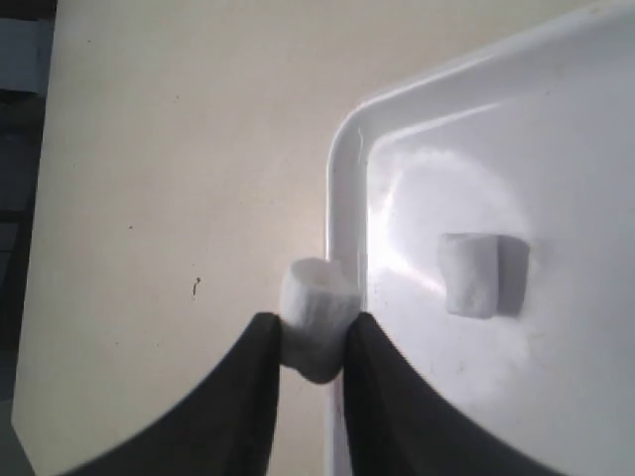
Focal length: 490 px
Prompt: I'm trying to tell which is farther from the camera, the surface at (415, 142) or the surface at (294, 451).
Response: surface at (294, 451)

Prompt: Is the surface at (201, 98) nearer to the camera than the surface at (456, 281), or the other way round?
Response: surface at (456, 281)

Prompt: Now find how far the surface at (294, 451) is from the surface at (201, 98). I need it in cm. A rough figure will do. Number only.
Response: 25

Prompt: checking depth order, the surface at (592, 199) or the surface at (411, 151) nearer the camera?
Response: surface at (592, 199)

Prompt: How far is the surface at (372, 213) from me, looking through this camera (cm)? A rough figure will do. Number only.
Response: 22

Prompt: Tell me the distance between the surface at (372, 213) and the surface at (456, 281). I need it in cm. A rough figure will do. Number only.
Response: 5

